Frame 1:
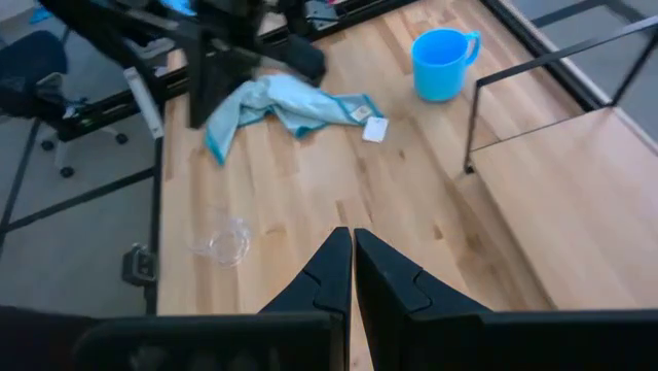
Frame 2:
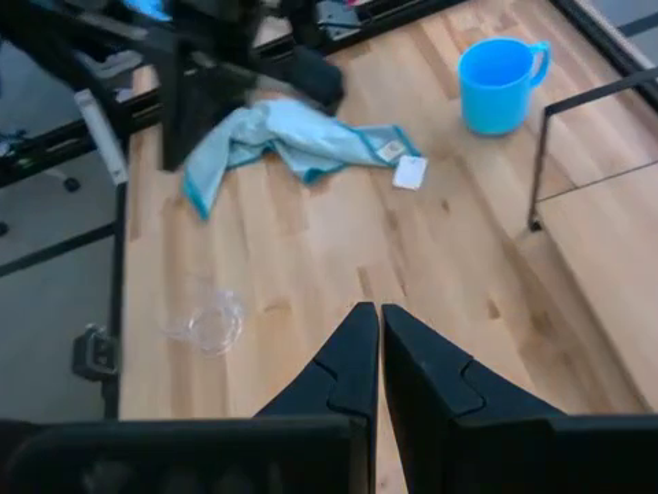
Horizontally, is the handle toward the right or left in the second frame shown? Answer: right
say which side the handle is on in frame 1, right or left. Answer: right
